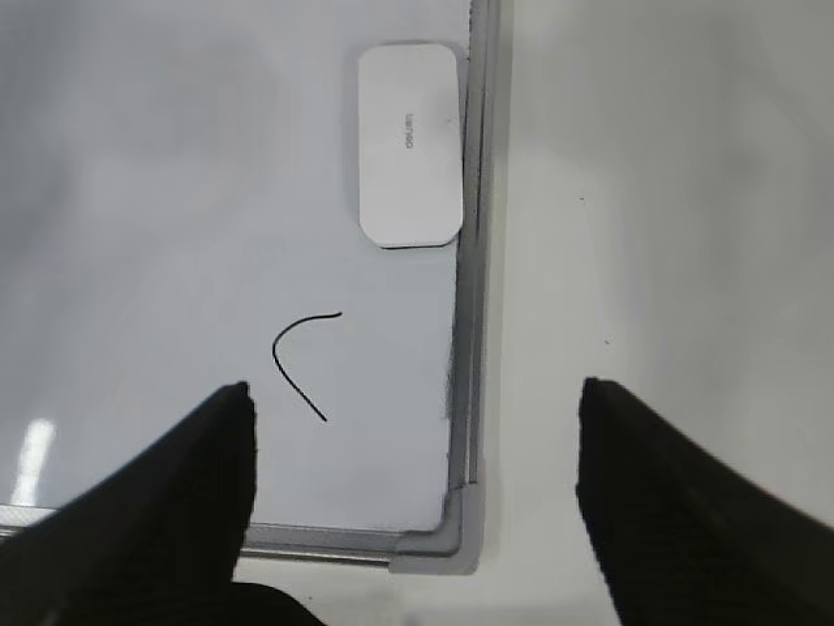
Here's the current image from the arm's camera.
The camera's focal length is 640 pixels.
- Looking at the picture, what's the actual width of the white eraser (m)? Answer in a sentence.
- From the image, the width of the white eraser is estimated at 0.060 m.
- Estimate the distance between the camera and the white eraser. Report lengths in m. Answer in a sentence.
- The camera sees the white eraser at a depth of 0.388 m.
